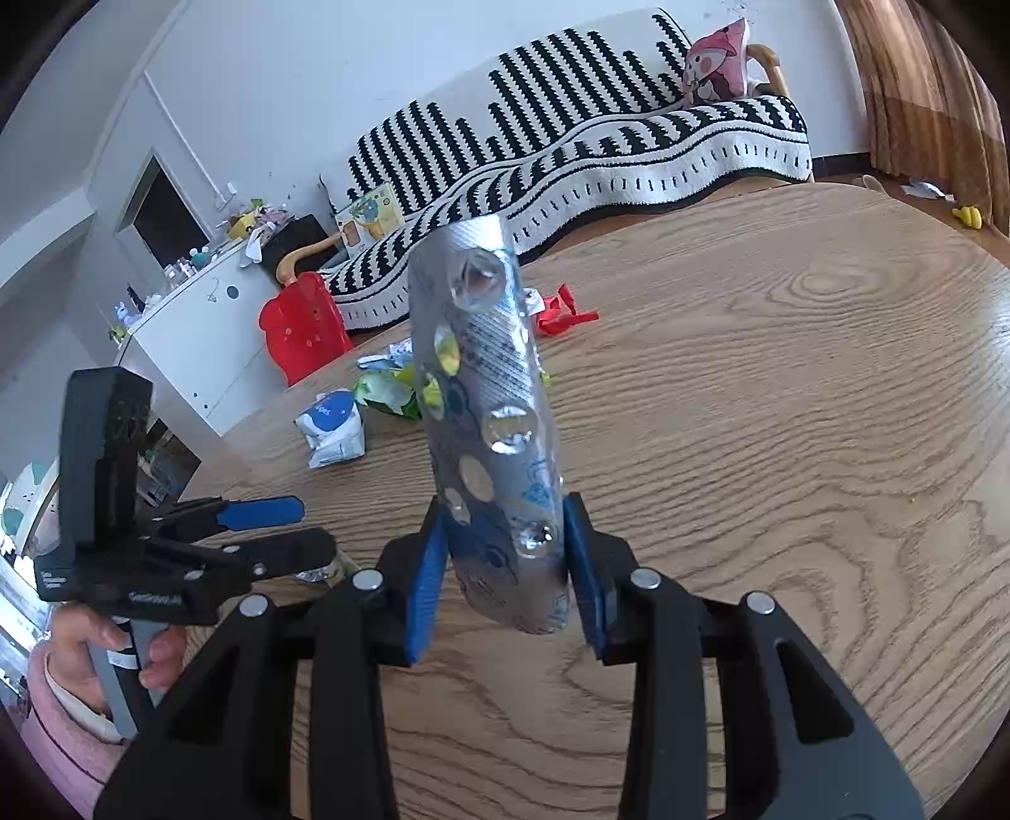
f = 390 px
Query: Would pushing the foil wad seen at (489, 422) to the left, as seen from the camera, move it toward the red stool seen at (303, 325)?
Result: Yes
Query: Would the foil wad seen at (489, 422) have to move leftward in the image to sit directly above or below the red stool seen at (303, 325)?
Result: Yes
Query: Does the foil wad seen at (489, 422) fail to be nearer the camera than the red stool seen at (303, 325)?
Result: No
